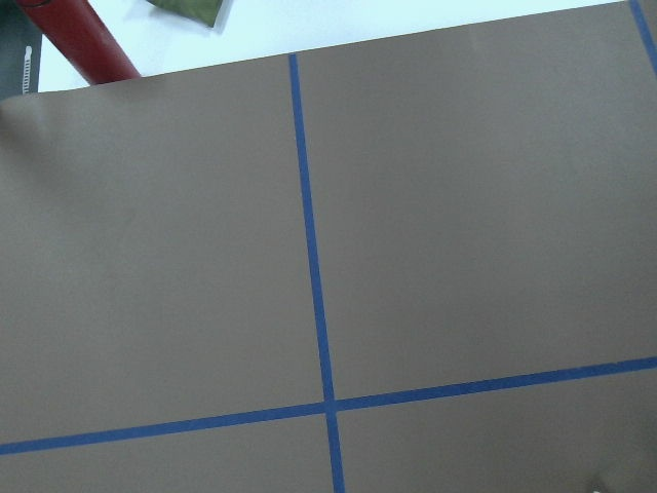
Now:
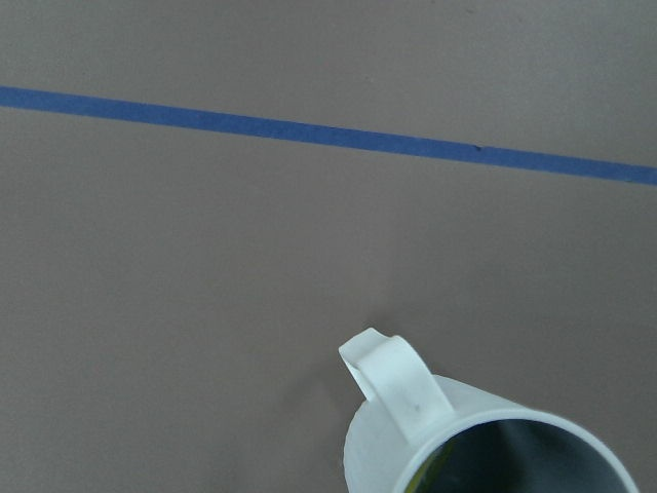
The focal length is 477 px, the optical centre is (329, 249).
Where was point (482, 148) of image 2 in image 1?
[618, 362]
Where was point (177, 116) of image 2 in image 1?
[448, 389]
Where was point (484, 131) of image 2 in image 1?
[615, 353]
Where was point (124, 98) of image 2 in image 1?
[419, 386]
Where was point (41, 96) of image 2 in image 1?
[378, 396]
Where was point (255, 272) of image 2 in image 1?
[517, 468]
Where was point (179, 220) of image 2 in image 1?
[468, 447]
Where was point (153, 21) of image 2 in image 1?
[420, 340]
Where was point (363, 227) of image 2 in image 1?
[567, 427]
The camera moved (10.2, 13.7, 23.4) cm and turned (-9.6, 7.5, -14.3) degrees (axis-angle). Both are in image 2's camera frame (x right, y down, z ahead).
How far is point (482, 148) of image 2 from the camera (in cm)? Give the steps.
In image 1: (618, 362)
Lens distortion: small
Corrected for the turn = (618, 362) rotated by (9.6, -7.5, 14.3) degrees = (508, 330)
Disparity in y = 330 − 148 = 182 px
Pixels from centre = 330 − 249 = 81 px
Depth = (focal length × move down − pixels from centre × move ahead) ÷ disparity = (477 × 13.7 − 81 × 23.4) ÷ 182 = (6534.9 − 1895.4) ÷ 182 = 4639.5 ÷ 182 = 25.5 cm
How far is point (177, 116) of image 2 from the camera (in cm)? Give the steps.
In image 1: (448, 389)
Lens distortion: small
Corrected for the turn = (448, 389) rotated by (9.6, -7.5, 14.3) degrees = (355, 320)
Disparity in y = 320 − 116 = 204 px
Pixels from centre = 320 − 249 = 71 px
Depth = (focal length × move down − pixels from centre × move ahead) ÷ disparity = (477 × 13.7 − 71 × 23.4) ÷ 204 = (6534.9 − 1661.4) ÷ 204 = 4873.5 ÷ 204 = 23.9 cm
